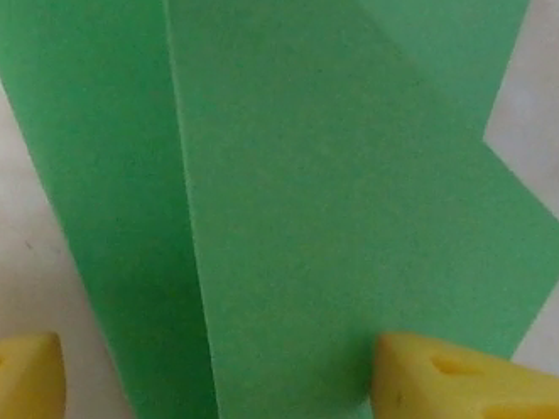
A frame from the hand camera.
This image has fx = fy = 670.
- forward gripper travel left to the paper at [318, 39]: 4 cm
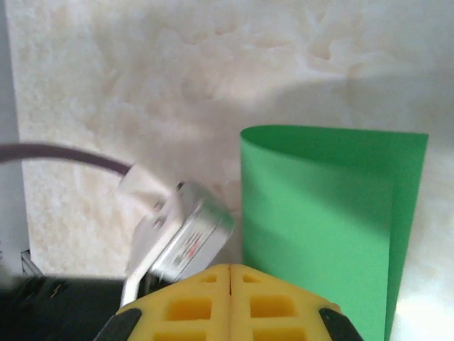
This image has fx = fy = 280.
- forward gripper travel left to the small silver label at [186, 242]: 3 cm
